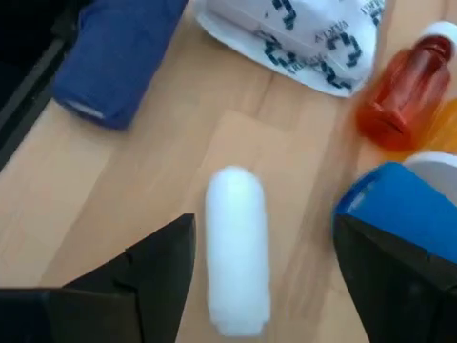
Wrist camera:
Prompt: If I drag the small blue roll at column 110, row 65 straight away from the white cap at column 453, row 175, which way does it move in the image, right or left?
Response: left

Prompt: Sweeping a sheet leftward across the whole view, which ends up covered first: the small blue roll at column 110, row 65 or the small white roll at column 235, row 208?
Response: the small white roll

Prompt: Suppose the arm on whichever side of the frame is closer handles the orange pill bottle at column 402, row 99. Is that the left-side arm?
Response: no

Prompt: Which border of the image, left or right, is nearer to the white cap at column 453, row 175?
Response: right

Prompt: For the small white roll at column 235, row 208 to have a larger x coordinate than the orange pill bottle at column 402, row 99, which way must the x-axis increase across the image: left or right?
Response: left

